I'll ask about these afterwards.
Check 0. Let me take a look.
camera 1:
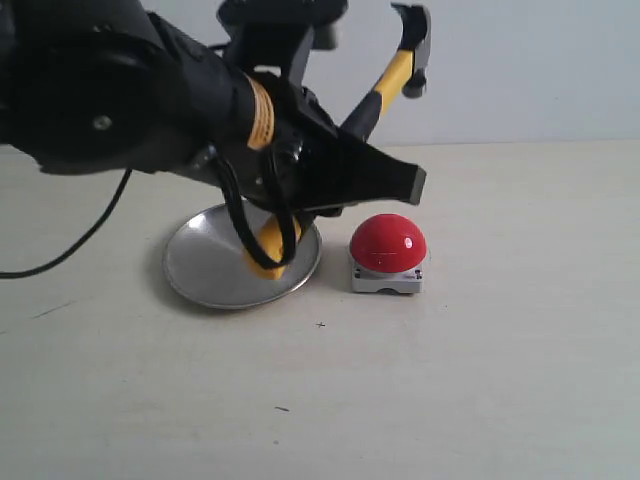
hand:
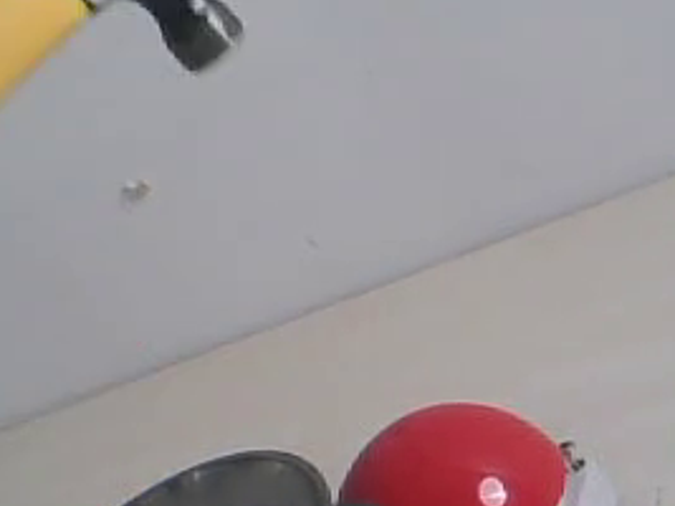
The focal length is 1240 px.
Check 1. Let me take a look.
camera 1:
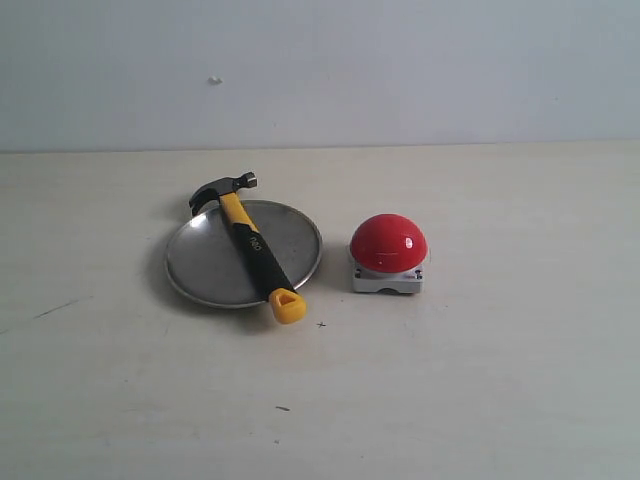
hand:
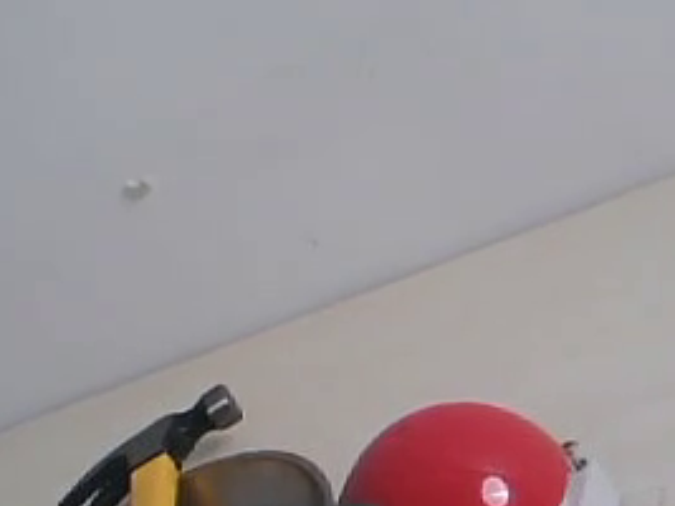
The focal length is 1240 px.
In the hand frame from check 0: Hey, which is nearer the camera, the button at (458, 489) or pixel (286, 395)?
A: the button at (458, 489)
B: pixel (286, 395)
A: the button at (458, 489)
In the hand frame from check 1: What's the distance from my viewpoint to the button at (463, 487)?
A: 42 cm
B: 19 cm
A: 42 cm
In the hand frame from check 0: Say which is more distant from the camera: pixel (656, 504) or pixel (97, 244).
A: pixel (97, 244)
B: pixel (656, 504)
A: pixel (97, 244)
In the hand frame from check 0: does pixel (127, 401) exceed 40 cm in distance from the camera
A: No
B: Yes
B: Yes
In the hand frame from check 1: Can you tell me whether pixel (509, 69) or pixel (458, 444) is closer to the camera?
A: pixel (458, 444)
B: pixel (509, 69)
A: pixel (458, 444)
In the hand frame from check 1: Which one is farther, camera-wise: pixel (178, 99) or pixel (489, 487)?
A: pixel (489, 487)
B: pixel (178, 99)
B: pixel (178, 99)
